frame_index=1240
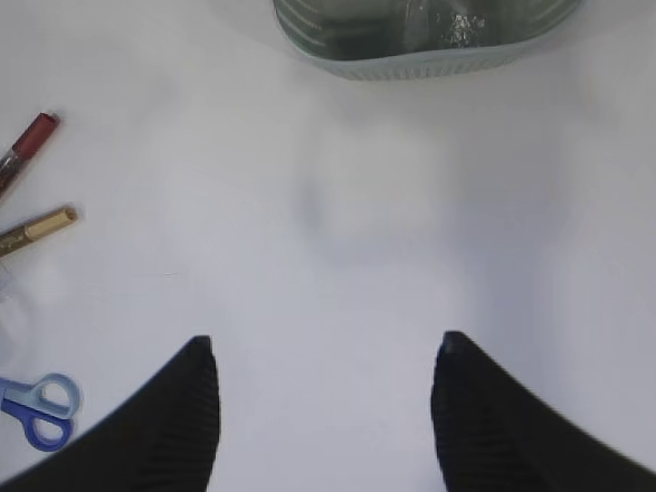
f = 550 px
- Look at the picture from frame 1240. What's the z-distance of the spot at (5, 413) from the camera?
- 40.6 cm.
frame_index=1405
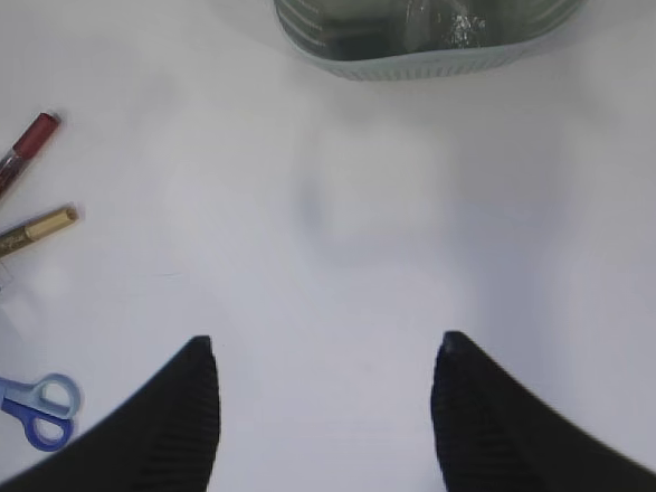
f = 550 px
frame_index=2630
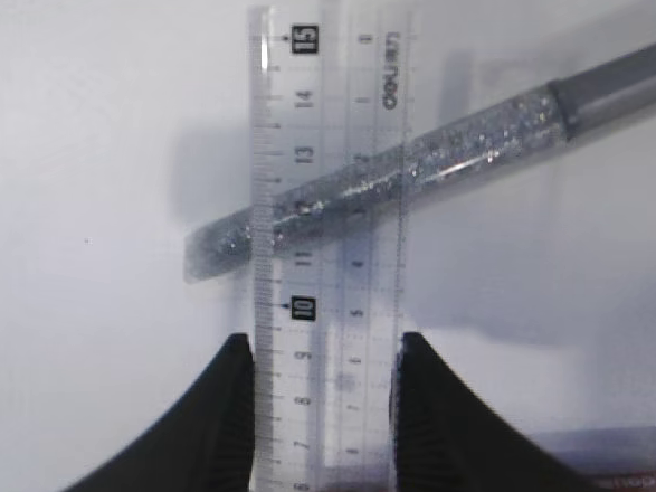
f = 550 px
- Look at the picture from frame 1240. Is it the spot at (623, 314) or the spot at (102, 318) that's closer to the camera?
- The spot at (623, 314).
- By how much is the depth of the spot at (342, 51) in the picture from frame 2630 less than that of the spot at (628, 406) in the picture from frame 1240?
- 24.0 cm.
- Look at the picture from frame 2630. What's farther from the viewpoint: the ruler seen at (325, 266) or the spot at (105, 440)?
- The spot at (105, 440).
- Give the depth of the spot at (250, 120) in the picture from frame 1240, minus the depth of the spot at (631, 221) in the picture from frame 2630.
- 23.0 cm.
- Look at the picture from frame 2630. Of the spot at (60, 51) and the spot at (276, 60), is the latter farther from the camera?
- No.
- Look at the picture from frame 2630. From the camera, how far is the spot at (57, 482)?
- 17.5 cm.
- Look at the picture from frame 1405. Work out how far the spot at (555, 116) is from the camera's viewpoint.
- 32.7 cm.
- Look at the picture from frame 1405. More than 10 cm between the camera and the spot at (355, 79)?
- Yes.
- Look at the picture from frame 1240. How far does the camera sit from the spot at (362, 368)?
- 35.9 cm.
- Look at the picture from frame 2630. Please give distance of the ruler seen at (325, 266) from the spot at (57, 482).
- 13.1 cm.
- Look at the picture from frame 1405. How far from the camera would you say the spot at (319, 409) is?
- 36.2 cm.
